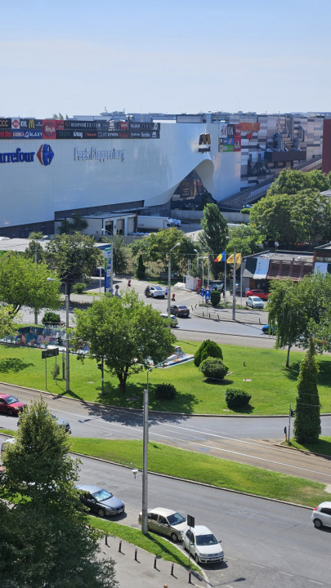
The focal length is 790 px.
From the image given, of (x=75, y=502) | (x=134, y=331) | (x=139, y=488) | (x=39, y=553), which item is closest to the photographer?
(x=39, y=553)

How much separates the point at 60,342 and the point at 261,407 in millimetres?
18742

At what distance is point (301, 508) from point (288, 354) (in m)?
26.5

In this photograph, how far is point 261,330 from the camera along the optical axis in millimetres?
75688

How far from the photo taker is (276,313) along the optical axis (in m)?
63.2

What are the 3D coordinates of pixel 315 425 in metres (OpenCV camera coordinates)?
(8.58, 7.57, 45.19)

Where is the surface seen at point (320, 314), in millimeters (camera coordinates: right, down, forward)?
(12236, 1642, 62094)

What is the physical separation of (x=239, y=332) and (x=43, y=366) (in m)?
22.4

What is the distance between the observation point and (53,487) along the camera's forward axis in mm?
28594

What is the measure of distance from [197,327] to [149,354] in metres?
23.9

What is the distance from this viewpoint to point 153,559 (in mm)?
30047

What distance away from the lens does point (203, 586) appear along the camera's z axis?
28.3 metres

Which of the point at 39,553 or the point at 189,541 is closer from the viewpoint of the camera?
the point at 39,553

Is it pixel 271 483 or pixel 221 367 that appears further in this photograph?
pixel 221 367

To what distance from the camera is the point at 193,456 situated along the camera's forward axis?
41844mm

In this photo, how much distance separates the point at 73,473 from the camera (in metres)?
29.4

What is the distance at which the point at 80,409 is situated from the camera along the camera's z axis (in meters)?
50.8

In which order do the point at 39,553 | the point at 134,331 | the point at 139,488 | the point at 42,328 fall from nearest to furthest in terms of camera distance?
1. the point at 39,553
2. the point at 139,488
3. the point at 134,331
4. the point at 42,328

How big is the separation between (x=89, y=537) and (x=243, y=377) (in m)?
32.5

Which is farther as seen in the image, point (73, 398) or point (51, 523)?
point (73, 398)

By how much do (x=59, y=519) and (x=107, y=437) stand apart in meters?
18.9

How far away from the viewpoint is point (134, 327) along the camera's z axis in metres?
53.3

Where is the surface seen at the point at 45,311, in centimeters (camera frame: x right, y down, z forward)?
(-1178, 172, 7725)
